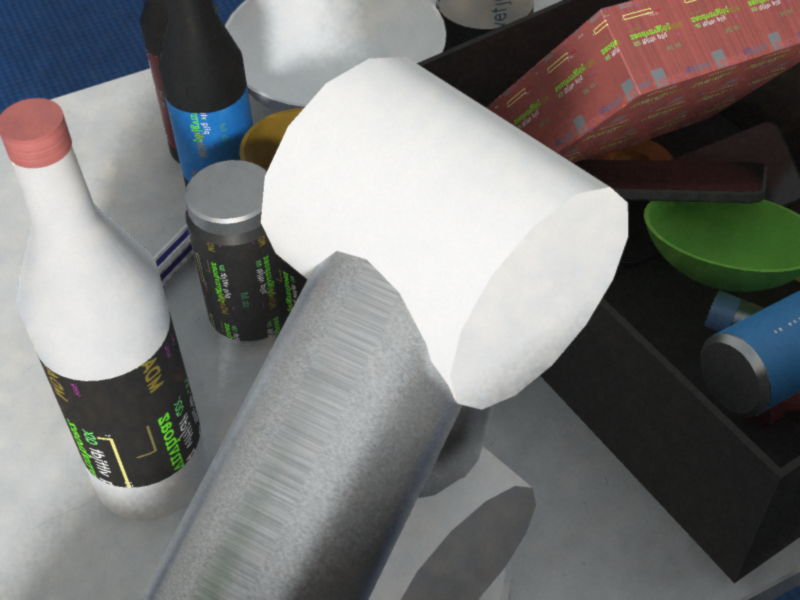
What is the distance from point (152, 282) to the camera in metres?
0.606

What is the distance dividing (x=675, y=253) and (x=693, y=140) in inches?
10.20

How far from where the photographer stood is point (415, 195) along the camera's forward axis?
17.38 inches

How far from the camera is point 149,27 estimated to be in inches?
33.35

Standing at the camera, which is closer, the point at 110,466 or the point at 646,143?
the point at 110,466

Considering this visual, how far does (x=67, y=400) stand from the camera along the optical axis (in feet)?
2.089

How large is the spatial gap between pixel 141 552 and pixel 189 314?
194 mm

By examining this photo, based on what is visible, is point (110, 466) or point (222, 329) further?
point (222, 329)

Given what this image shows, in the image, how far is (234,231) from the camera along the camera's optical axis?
2.403 feet

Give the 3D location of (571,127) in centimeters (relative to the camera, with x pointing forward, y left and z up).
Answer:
(75.0, -11.3, 11.4)

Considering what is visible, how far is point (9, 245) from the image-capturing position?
88.9 centimetres

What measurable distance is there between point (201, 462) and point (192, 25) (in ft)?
0.963

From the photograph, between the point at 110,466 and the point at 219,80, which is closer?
the point at 110,466

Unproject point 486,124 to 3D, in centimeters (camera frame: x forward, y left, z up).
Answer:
(46.4, -3.5, 7.2)

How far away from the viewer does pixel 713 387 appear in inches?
26.86

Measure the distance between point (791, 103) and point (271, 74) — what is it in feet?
1.436

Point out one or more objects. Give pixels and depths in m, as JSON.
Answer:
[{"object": "bottle", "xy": [102, 329], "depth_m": 0.587}]

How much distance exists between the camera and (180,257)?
2.811 ft
